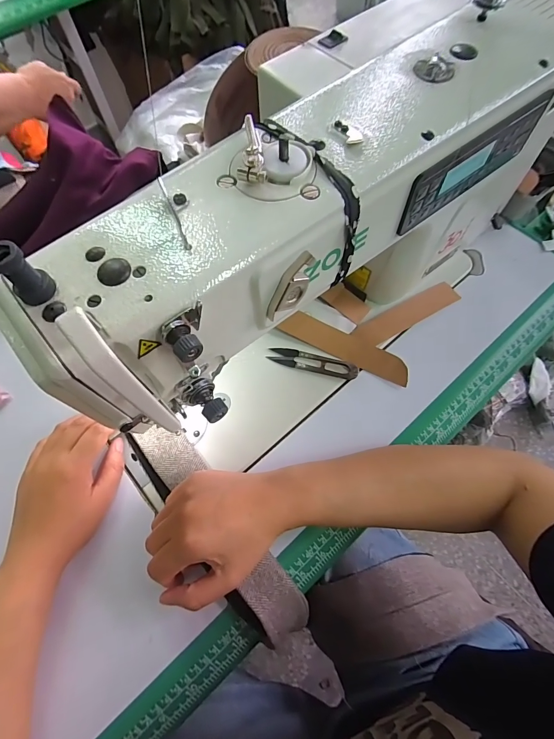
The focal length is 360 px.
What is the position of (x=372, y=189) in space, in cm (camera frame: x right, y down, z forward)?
(5.9, -11.1, 22.5)

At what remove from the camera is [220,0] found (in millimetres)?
1109

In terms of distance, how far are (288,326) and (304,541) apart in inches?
8.92

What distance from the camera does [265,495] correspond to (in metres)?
0.31

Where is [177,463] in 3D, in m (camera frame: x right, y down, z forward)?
(-0.098, 0.092, 0.359)

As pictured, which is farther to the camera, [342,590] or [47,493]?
[342,590]

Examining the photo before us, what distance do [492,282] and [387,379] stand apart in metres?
0.23

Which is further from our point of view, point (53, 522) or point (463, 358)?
point (463, 358)

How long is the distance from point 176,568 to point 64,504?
0.381ft

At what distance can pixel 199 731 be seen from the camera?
385mm

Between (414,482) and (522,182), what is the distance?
1.218 ft

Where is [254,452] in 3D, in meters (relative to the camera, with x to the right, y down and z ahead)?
(-0.023, 0.087, 0.383)

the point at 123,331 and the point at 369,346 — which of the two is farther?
the point at 369,346

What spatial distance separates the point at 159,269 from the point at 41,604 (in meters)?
0.30

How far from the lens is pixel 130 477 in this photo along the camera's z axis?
36.7cm

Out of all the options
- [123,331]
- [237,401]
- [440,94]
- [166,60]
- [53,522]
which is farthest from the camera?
[166,60]

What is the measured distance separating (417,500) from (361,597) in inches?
8.51

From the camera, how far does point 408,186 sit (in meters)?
0.25

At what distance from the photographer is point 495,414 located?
1.09 m

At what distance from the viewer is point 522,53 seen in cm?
26.7

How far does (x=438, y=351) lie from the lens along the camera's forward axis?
493mm

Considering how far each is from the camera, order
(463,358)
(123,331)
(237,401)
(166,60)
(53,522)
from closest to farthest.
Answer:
(123,331) → (53,522) → (237,401) → (463,358) → (166,60)

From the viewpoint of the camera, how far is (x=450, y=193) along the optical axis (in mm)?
294
